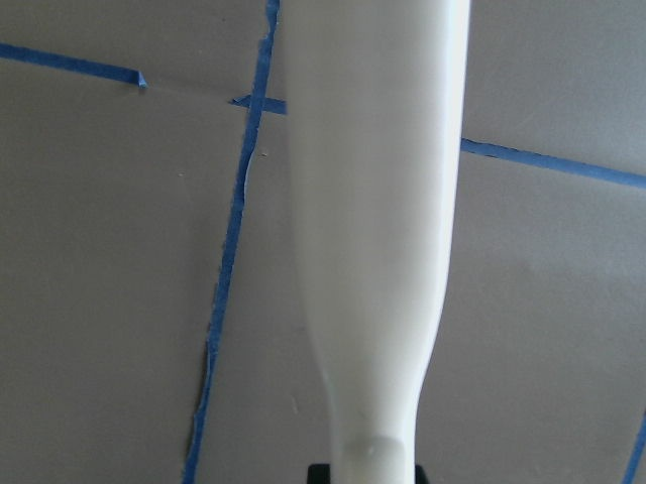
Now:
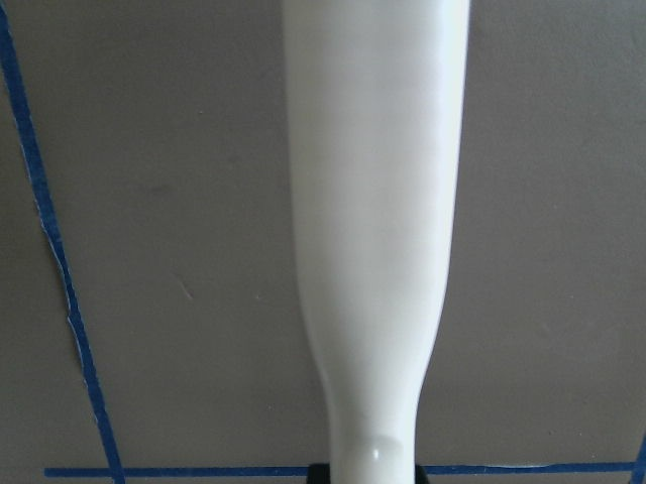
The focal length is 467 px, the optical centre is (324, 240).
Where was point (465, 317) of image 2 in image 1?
[487, 454]
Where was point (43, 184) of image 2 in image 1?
[221, 311]
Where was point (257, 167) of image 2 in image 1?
hidden
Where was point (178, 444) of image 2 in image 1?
out of view
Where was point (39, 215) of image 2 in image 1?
[208, 332]
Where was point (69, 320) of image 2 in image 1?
[195, 416]
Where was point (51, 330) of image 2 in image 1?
[177, 422]
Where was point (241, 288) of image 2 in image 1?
hidden
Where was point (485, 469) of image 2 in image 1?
out of view
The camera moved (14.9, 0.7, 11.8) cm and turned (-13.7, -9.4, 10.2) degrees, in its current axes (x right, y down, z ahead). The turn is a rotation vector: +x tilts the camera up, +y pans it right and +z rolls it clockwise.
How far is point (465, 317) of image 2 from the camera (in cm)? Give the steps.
Same point in image 1: (487, 454)
Lens distortion: small
Without the rotation = (487, 454) rotated by (13.7, 9.4, -10.2) degrees = (590, 303)
Parallax in x = 590 - 465 = 125 px
Pixels from centre = 590 - 324 = 266 px
Depth = (focal length · move right - pixels from centre · move ahead) / parallax = (467 · 14.9 - 266 · 11.8) / 125 = (6958.3 - 3138.8) / 125 = 3819.5 / 125 = 30.6 cm
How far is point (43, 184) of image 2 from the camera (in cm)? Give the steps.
Same point in image 1: (221, 311)
Lens distortion: small
Without the rotation = (221, 311) rotated by (13.7, 9.4, -10.2) degrees = (304, 209)
Parallax in x = 304 - 43 = 261 px
Pixels from centre = 304 - 324 = -20 px
Depth = (focal length · move right - pixels from centre · move ahead) / parallax = (467 · 14.9 - (-20) · 11.8) / 261 = (6958.3 - (-236)) / 261 = 7194.3 / 261 = 27.6 cm
